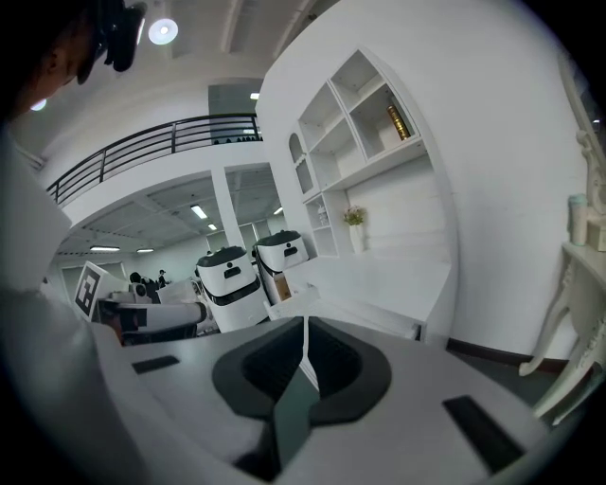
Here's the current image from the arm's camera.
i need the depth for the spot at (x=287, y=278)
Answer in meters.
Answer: approximately 1.114 meters
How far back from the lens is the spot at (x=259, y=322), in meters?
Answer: approximately 1.390 meters
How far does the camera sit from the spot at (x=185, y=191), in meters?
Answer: approximately 2.372 meters
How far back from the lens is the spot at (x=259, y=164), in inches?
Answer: approximately 87.1 inches
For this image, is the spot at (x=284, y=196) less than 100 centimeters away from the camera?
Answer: no
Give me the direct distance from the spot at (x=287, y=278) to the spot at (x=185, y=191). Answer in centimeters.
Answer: approximately 305.7 centimeters
